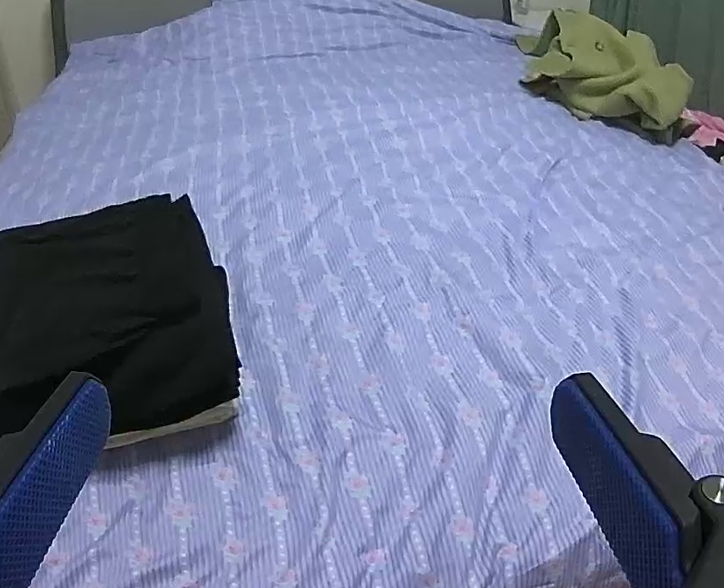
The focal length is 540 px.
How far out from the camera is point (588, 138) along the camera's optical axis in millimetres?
1113

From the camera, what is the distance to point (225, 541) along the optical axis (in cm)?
50.4

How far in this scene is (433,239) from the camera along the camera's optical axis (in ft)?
2.753

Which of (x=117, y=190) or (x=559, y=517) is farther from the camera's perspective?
(x=117, y=190)

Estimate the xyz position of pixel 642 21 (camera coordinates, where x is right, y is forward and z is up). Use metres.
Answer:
(1.260, 1.888, 1.141)

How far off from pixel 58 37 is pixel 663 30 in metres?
2.499

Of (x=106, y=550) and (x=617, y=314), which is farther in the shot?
(x=617, y=314)

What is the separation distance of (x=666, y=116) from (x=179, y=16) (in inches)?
63.56

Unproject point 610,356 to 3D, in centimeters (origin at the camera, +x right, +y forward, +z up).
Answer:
(33.8, 67.4, -9.3)

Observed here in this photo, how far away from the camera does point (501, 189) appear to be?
0.952 metres

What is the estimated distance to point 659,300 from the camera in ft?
2.458

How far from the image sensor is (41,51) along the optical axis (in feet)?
6.207

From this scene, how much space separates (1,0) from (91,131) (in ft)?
4.548

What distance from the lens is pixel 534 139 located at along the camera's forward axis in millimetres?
1094

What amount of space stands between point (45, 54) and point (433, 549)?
95.31 inches

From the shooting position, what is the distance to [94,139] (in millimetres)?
1080

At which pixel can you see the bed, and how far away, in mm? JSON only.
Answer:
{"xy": [381, 244], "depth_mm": 827}

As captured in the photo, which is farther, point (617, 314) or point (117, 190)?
point (117, 190)

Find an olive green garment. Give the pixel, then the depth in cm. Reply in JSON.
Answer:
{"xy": [612, 74], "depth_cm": 117.2}
